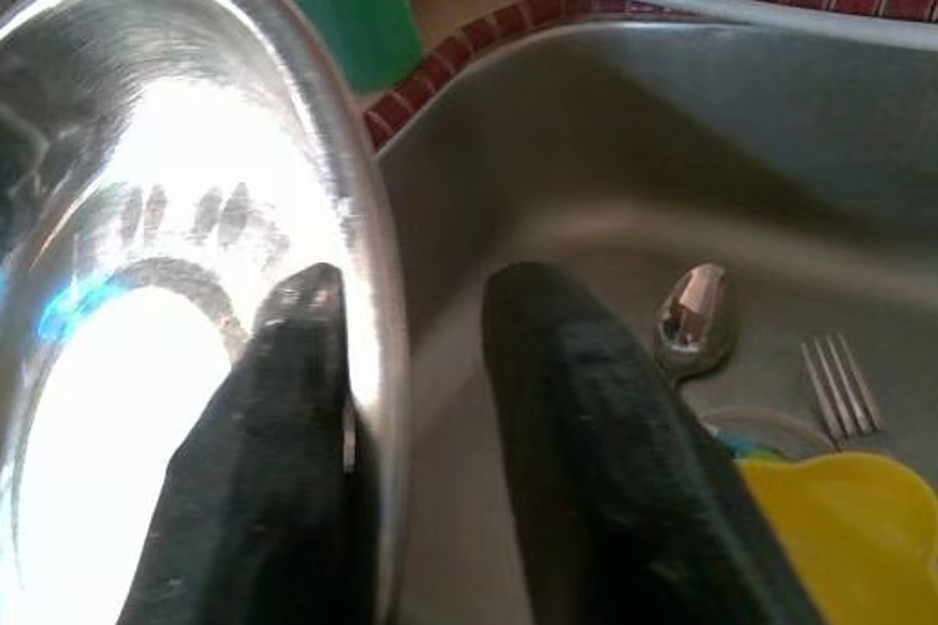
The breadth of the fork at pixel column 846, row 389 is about 22 mm.
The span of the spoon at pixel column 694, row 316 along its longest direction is 59 mm.
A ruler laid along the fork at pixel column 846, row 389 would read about 52 mm.
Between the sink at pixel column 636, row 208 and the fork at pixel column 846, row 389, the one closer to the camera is the fork.
